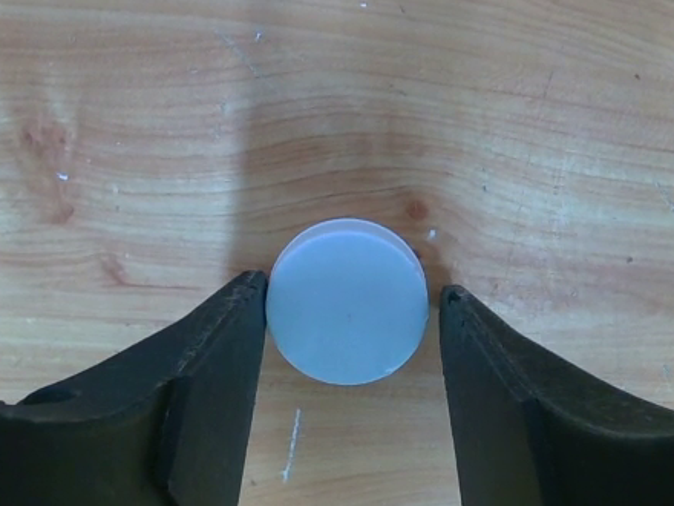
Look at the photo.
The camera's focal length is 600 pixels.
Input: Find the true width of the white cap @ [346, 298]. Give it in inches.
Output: From the image, the width of the white cap @ [346, 298] is estimated at 1.5 in.
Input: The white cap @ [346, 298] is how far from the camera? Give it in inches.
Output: In this image, the depth of the white cap @ [346, 298] is roughly 5.5 in.
